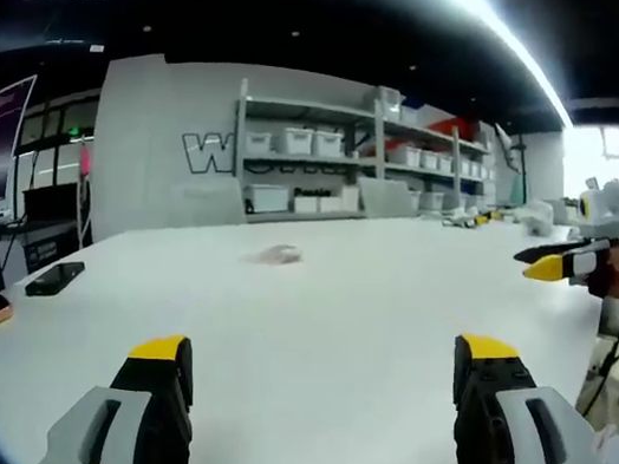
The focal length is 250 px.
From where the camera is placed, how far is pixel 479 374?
66 millimetres

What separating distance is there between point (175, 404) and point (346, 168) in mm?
3744

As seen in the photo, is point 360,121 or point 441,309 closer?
point 441,309

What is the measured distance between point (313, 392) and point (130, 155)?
335.7 cm

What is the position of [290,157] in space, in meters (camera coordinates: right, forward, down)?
(-0.212, 2.581, -0.792)

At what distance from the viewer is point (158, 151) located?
2623 millimetres

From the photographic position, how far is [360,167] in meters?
3.497

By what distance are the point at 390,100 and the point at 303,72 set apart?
141.3 centimetres

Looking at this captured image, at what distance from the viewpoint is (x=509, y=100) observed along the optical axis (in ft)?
10.805

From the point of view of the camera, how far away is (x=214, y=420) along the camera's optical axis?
108 mm

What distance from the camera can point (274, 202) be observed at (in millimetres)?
2920

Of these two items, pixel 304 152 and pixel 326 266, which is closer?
pixel 326 266

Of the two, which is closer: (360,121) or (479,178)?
(360,121)

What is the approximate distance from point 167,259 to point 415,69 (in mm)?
4236

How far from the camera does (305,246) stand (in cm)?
64.5

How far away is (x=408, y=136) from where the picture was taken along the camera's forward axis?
371.1cm

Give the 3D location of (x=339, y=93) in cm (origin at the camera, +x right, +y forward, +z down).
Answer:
(46.5, 358.1, -223.2)

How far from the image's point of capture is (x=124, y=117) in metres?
2.277

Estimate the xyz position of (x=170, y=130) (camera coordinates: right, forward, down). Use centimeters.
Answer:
(-179.1, 265.9, -129.0)

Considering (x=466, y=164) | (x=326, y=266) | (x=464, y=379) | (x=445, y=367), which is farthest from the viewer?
(x=466, y=164)

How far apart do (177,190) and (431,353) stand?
148.5 cm

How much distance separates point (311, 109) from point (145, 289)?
295.1 centimetres

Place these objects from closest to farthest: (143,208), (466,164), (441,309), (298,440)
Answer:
(298,440) < (441,309) < (143,208) < (466,164)
